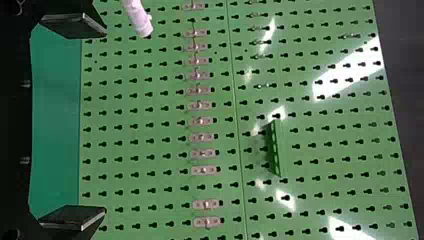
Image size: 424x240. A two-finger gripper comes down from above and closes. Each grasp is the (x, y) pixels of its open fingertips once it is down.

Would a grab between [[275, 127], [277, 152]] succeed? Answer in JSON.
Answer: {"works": false, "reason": "too_narrow"}

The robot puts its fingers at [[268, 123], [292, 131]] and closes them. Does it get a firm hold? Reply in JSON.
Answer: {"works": false, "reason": "off_balance"}

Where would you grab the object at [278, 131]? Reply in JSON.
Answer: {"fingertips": [[265, 143], [288, 142]]}

